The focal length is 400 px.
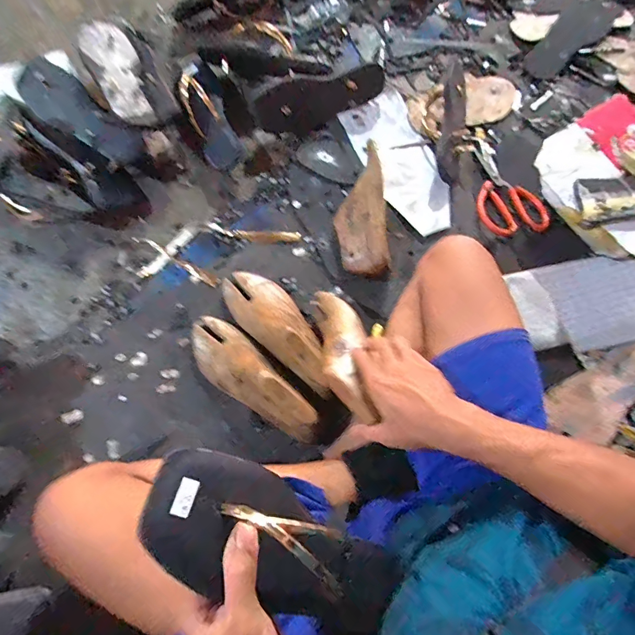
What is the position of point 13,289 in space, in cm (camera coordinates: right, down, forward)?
(-48.7, -4.5, 64.2)

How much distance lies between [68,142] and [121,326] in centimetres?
31.6

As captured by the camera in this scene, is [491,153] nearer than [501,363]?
No

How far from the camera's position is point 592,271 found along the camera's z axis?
64.4 cm

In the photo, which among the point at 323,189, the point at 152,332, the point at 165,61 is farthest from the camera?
the point at 165,61

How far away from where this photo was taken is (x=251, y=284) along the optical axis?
0.614 m

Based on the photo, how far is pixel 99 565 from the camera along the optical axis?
1.280 ft

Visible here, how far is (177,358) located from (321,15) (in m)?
0.752

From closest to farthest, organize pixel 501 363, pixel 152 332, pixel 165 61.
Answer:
1. pixel 501 363
2. pixel 152 332
3. pixel 165 61

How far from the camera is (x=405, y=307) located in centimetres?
54.1

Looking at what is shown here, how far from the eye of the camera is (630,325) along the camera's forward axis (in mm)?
608

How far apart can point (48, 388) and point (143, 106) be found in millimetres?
455

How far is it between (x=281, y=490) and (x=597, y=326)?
54.9 cm

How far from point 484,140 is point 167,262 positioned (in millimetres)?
613

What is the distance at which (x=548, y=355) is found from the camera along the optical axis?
23.67 inches

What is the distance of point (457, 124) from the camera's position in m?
0.703

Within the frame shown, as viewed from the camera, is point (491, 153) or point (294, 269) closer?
point (294, 269)

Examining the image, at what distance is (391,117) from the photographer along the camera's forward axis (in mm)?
734

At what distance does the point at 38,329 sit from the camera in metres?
0.629

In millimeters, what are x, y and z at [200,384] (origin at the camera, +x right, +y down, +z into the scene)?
(-174, 99, 592)

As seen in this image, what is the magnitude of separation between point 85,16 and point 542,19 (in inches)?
37.11

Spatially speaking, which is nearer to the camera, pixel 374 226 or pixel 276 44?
pixel 374 226

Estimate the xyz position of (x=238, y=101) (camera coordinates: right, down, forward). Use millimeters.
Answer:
(-146, -402, 745)
